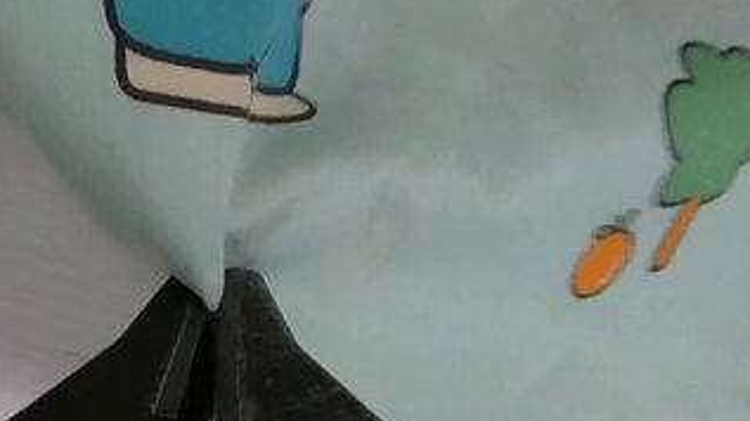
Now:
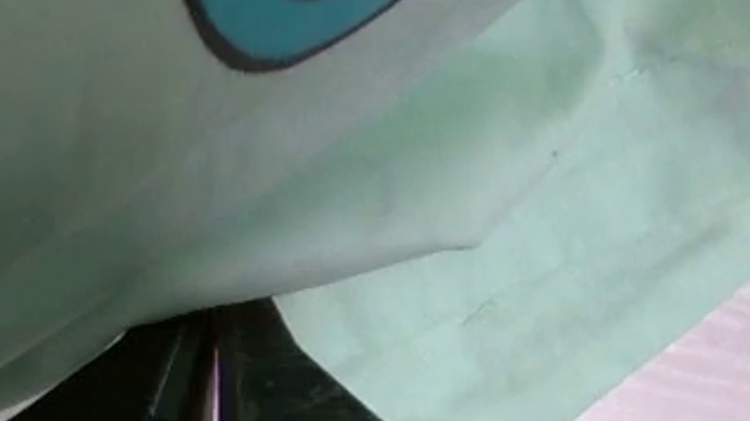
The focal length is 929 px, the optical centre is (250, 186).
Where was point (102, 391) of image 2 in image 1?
on the gripper
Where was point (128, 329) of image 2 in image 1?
on the gripper
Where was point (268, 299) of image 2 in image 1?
on the gripper
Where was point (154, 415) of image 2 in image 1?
on the gripper
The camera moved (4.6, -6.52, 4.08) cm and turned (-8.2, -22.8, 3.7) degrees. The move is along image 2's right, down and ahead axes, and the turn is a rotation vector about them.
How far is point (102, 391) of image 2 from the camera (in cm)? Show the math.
Match in image 1: it moves with the camera, so can't triangulate
Depth ≈ 9.3 cm
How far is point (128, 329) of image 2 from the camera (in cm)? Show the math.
Match in image 1: it moves with the camera, so can't triangulate
Depth ≈ 11.3 cm
